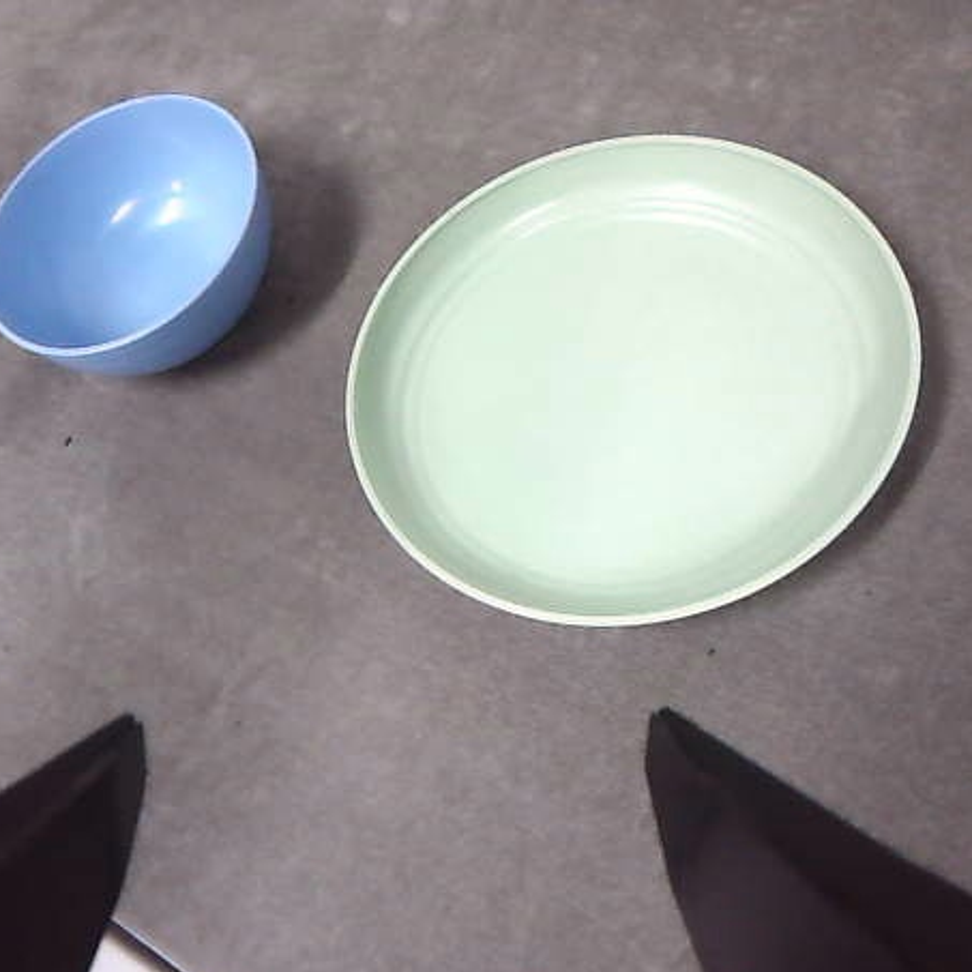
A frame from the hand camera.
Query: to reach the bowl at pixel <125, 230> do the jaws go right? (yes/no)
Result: no
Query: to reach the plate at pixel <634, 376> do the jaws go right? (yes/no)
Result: yes
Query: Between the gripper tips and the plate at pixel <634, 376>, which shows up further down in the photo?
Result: In the photo, the gripper tips appear further down.
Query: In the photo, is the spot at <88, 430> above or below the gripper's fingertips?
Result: In the photo, the spot at <88, 430> is above the gripper's fingertips.
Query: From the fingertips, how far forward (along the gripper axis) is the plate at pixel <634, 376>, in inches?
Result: Still 10.1 inches.
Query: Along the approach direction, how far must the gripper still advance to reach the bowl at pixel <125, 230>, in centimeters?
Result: The bowl at pixel <125, 230> is 38.6 centimeters ahead.
